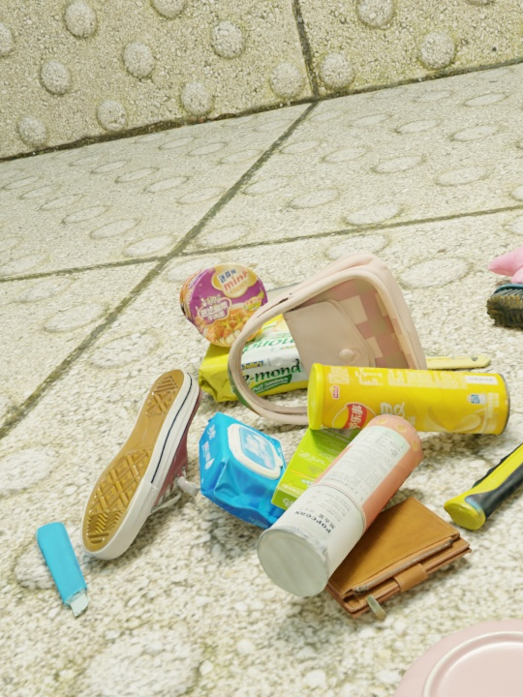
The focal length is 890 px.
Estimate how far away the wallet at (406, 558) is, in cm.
82.5
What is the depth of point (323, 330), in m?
1.03
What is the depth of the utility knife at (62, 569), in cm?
94.2
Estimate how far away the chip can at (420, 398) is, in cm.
96.8
